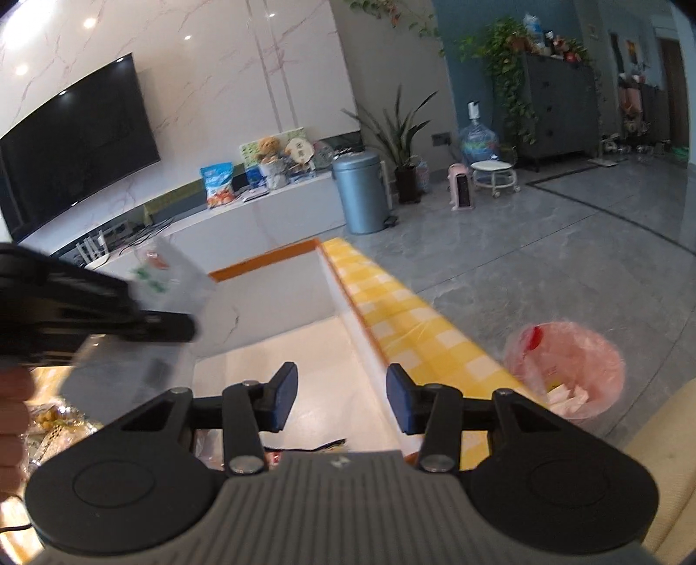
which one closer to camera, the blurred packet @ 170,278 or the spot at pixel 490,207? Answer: The blurred packet @ 170,278
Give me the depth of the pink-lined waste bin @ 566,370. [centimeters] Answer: 49 cm
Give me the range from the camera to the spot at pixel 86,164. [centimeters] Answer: 125 cm
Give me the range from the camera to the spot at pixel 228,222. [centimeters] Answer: 156 cm
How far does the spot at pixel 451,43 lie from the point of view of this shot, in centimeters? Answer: 163 cm
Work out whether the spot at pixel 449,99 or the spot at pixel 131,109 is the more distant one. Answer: The spot at pixel 449,99
